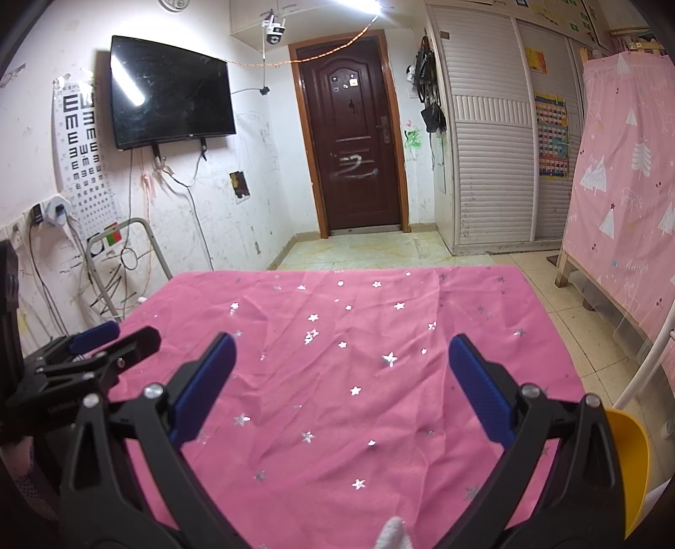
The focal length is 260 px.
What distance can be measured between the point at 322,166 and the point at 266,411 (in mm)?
2455

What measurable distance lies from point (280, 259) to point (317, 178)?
84.2 centimetres

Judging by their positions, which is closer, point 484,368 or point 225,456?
point 484,368

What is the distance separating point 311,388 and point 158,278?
1064 mm

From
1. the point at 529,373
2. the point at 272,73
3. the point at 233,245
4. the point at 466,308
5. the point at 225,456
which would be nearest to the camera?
the point at 225,456

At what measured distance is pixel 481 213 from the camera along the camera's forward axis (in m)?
1.73

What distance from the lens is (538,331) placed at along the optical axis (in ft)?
0.64

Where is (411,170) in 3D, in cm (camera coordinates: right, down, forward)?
(65.0, -88.5, 224.3)

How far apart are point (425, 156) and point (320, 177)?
1023 millimetres

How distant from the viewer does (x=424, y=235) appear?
2361mm

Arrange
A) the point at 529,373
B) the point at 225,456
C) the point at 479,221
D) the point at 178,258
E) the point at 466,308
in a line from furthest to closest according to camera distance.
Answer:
the point at 479,221, the point at 178,258, the point at 466,308, the point at 529,373, the point at 225,456

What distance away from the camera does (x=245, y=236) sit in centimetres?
173.6

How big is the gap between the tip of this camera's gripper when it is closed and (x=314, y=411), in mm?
86

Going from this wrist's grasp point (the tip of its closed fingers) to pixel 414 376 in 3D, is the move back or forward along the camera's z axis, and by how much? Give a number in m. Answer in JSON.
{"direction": "forward", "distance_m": 0.058}

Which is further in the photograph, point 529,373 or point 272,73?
point 272,73

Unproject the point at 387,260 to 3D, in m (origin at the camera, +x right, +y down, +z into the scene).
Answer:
(0.359, -0.044, 2.032)

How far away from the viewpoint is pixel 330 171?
239.7cm

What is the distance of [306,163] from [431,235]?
136.6 cm

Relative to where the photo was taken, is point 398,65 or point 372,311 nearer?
point 372,311

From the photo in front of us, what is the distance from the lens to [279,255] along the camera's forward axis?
7.471ft

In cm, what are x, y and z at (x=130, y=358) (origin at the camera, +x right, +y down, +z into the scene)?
(-12.8, 5.6, 11.0)

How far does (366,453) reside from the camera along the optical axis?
134 millimetres

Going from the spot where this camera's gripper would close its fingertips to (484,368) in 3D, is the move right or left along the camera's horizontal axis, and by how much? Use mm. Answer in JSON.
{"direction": "right", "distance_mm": 51}

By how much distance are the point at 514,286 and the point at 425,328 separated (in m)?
0.13

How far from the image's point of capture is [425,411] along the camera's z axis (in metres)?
0.16

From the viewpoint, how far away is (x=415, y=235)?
2394 millimetres

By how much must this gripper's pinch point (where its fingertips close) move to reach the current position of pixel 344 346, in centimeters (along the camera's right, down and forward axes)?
(0.2, 3.7, 10.3)
